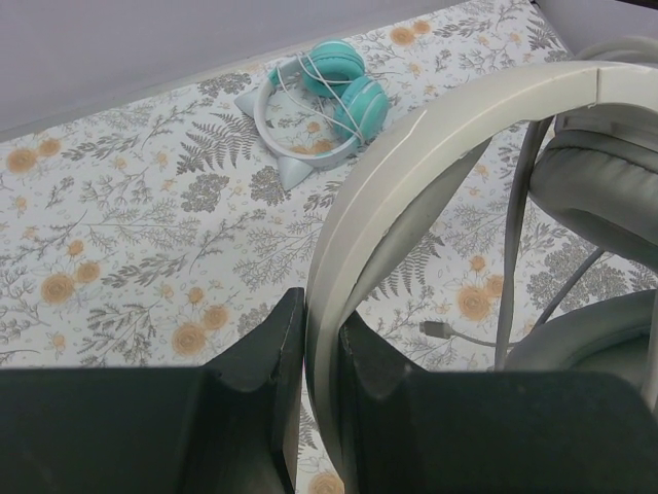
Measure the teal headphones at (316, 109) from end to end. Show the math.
Physical size ≈ 16.9 cm
Edges: (263, 140), (371, 79)
Size in the image = √((371 − 263)² + (140 − 79)²) = 124 px
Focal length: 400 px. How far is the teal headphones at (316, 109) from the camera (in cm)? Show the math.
Distance from the camera = focal length × physical size / size in the image = 400 × 16.9 / 124 = 54.5 cm
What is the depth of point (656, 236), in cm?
12.2
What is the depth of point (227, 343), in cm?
49.7
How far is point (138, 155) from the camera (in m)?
0.573
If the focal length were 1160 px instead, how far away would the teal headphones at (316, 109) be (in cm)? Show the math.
Distance from the camera = focal length × physical size / size in the image = 1160 × 16.9 / 124 = 158.1 cm
